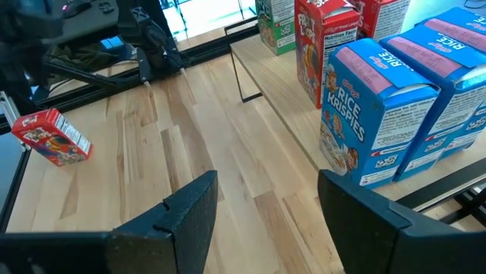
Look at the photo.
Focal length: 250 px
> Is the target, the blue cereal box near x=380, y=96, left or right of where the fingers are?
Right
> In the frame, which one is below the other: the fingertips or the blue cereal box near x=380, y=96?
The fingertips
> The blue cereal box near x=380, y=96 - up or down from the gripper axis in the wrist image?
Up
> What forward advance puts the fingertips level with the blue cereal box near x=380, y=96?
0.058 m
